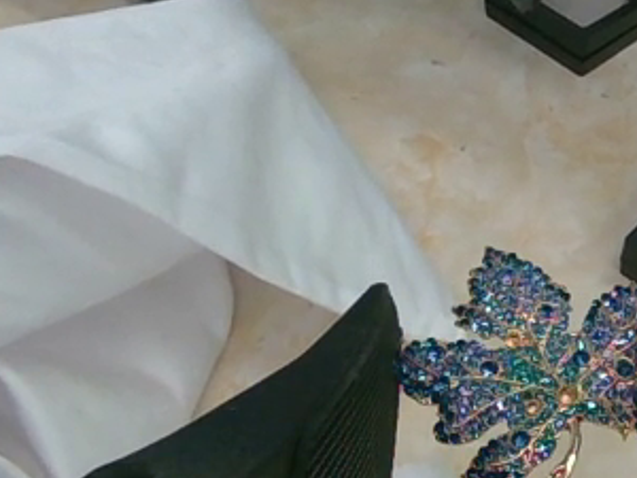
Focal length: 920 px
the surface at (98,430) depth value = 29.5 cm.
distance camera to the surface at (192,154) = 26.6 cm.
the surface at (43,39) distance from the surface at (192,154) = 8.0 cm.
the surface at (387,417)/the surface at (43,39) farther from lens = The surface at (43,39).
